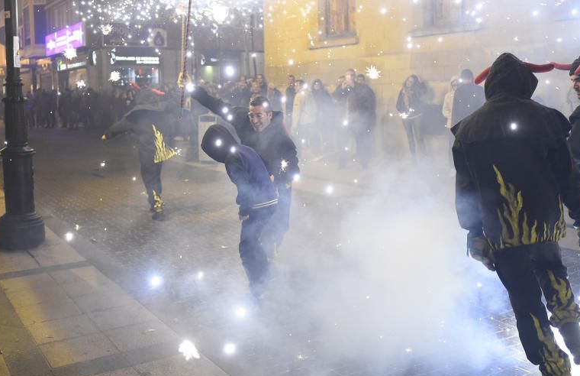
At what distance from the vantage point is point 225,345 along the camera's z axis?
14.5ft

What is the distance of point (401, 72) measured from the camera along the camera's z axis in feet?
44.3

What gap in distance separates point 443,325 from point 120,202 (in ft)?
21.2

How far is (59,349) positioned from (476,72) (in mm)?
9253

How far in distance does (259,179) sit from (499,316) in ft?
6.63

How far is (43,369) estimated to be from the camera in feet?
13.4

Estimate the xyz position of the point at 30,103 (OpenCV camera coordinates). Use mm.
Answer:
(-12140, -3957, 31387)

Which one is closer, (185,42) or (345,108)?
(185,42)

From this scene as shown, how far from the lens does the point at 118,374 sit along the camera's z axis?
3996mm

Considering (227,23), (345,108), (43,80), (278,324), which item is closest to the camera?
(278,324)

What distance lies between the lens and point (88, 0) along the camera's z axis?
2989 centimetres

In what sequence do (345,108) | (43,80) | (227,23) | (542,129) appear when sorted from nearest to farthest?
(542,129), (345,108), (227,23), (43,80)

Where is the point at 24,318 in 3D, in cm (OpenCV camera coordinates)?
(-196, 96, 500)

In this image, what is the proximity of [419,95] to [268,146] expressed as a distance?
24.4 feet

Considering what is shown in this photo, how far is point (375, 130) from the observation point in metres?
13.6

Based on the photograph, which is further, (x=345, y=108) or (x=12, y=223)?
(x=345, y=108)

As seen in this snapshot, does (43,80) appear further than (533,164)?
Yes

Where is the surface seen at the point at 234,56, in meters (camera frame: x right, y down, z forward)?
(-2.73, -6.47, 32.86)

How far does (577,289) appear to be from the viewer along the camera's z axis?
5366mm

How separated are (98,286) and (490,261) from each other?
3.57 m

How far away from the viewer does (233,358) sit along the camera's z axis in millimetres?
4226

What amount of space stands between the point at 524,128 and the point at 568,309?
95 cm

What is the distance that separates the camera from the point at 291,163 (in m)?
5.64
